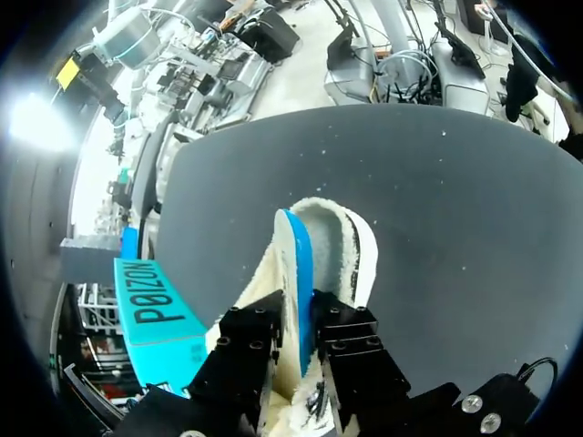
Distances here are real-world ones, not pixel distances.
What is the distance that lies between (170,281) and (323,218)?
462 mm

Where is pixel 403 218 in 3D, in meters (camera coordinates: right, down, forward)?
(0.087, -0.005, 0.142)

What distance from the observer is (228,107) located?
66.35 inches

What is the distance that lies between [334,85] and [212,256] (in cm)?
88.6

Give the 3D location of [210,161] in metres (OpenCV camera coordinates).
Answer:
(-0.172, -0.125, 0.341)

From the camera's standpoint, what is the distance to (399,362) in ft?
0.395

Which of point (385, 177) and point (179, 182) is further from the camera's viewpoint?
point (179, 182)

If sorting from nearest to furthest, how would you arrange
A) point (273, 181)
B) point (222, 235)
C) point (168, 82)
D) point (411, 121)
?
point (411, 121) → point (273, 181) → point (222, 235) → point (168, 82)

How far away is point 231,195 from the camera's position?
0.277m

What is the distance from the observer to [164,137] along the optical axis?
0.870m

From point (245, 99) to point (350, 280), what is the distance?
195.1cm

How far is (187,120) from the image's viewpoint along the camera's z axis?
2419mm

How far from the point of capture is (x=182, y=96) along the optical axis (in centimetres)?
234.4

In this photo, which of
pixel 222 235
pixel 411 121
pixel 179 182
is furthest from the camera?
pixel 179 182

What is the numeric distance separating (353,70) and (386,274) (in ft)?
3.029

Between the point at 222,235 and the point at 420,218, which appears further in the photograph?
the point at 222,235

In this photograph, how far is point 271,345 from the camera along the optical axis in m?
0.067

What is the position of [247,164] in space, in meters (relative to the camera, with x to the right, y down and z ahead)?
(-0.074, -0.088, 0.267)

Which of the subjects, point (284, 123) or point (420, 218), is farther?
point (284, 123)

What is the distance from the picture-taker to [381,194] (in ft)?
0.510

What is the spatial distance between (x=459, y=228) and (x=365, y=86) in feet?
2.817

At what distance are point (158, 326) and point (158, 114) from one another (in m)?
4.945

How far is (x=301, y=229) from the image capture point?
113 millimetres
